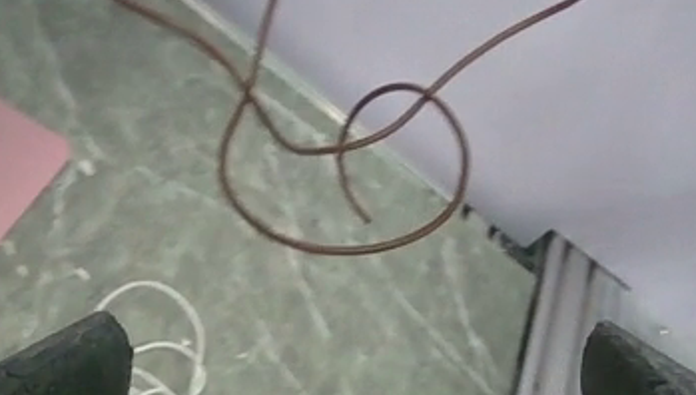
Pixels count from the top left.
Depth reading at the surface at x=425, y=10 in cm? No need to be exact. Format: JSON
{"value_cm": 68}
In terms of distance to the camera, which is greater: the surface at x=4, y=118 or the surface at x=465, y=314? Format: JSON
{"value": "surface at x=465, y=314"}
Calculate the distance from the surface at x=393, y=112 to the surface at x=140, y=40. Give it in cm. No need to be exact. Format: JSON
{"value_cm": 22}
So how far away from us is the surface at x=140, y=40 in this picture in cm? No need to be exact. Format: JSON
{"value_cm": 61}
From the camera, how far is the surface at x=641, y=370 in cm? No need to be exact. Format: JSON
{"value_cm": 11}
